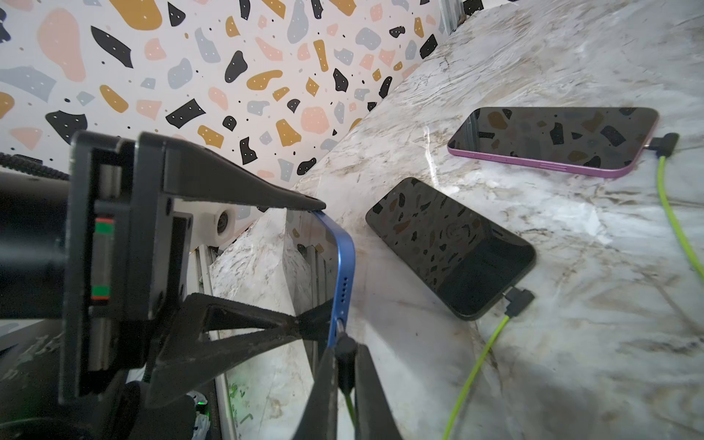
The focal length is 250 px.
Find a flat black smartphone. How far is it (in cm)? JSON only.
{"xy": [450, 244], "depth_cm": 20.5}
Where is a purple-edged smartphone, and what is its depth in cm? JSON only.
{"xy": [553, 138], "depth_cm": 21.8}
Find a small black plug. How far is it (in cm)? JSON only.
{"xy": [345, 365], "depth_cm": 8.4}
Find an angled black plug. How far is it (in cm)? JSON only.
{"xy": [519, 300], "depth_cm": 15.8}
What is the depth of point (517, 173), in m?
0.223
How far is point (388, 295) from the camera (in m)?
0.211
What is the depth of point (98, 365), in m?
0.099
